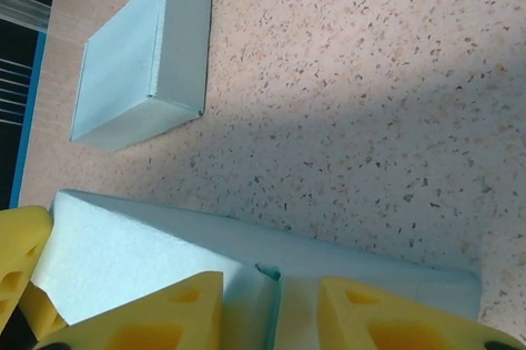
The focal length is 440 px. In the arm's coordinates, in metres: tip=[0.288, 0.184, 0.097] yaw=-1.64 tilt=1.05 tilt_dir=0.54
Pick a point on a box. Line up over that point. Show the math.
Box: at (140, 72)
Going straight down, the gripper lands at: (275, 298)
Error right in the image ≈ -0.189 m
Error up in the image ≈ 0.146 m
Image right, in the arm's axes = (cos(yaw), sin(yaw)) = (cos(-1.64), sin(-1.64)) = (-0.069, -0.998)
Image up, in the arm's axes = (-sin(yaw), cos(yaw)) = (0.998, -0.069)
Move = error right * image right + error up * image up = -0.189 * (-0.069, -0.998) + 0.146 * (0.998, -0.069) = (0.159, 0.179) m
Goal = tip + move = (0.288, 0.184) + (0.159, 0.179) = (0.447, 0.363) m
Distance to move = sqrt(0.159^2 + 0.179^2) = 0.239 m
Lined up before the move (within 0.02 m)? 0.239 >= 0.02, so no
